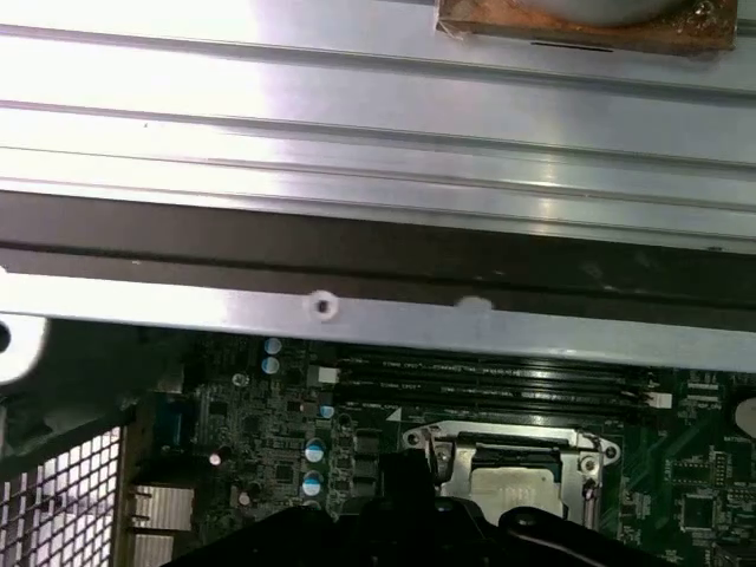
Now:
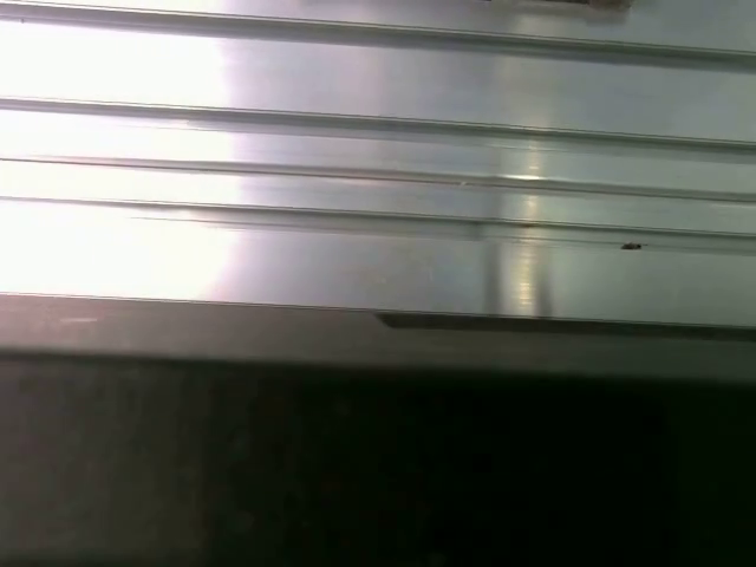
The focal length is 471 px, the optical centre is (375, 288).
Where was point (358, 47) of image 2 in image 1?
[508, 86]
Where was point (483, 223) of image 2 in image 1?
[597, 227]
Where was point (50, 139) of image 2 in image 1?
[264, 150]
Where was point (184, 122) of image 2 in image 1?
[371, 140]
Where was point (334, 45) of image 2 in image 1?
[490, 84]
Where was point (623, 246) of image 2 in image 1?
[708, 248]
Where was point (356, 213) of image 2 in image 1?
[499, 216]
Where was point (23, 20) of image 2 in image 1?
[251, 58]
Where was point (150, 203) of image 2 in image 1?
[338, 203]
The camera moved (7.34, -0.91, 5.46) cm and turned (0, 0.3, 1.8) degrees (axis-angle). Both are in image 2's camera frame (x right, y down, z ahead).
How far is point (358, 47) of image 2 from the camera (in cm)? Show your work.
Match in image 1: (508, 86)
Lens distortion: small
Without the rotation = (508, 86) rotated by (0, -0.3, -1.8) degrees = (499, 82)
Disparity in x = 499 - 358 = 141 px
Pixels from centre = 499 - 375 = 124 px
Depth = (focal length × move right - pixels from centre × move ahead) / disparity = (471 × 7.34 - 124 × 5.46) / 141 = (3457.14 - 677.04) / 141 = 2780.1 / 141 = 19.7 cm
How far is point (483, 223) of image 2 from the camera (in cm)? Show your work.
Match in image 1: (597, 227)
Lens distortion: small
Without the rotation = (597, 227) rotated by (0, -0.3, -1.8) degrees = (592, 220)
Disparity in x = 592 - 483 = 109 px
Pixels from centre = 592 - 375 = 217 px
Depth = (focal length × move right - pixels from centre × move ahead) / disparity = (471 × 7.34 - 217 × 5.46) / 109 = (3457.14 - 1184.82) / 109 = 2272.32 / 109 = 20.8 cm
